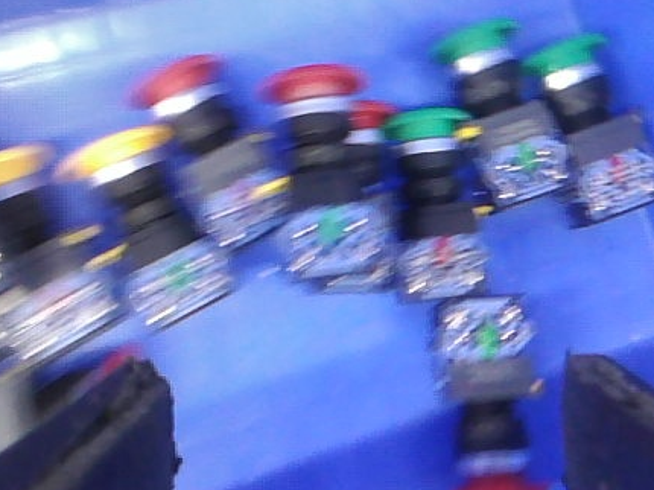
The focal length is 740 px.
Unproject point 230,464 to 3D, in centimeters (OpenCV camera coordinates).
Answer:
(-3.8, 8.8, 30.2)

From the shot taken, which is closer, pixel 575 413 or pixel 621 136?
pixel 575 413

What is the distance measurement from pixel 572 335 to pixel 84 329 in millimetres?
201

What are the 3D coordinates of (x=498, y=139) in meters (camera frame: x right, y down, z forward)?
(0.070, -0.043, 0.303)

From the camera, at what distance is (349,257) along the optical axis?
0.272m

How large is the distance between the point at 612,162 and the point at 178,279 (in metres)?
0.182

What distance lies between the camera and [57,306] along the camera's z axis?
10.96 inches

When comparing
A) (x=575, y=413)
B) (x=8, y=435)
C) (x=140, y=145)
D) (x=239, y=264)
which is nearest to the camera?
(x=575, y=413)

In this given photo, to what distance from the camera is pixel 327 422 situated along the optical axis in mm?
308

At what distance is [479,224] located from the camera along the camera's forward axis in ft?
0.974

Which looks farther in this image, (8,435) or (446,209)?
(446,209)

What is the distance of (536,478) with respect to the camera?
0.297m

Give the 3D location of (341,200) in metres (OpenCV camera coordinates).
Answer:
(0.005, -0.016, 0.270)

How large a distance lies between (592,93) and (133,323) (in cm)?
21.2

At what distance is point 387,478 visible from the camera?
0.305 meters

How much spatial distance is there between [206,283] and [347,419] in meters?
0.082

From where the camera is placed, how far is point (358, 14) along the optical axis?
1.106 feet

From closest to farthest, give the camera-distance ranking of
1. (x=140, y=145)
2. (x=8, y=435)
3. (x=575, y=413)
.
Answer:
(x=575, y=413)
(x=8, y=435)
(x=140, y=145)

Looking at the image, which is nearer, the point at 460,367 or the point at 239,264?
the point at 460,367

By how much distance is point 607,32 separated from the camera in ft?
1.062

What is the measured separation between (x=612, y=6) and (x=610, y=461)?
0.267m

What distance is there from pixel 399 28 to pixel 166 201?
0.133 meters

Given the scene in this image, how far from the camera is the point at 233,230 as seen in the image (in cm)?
29.3
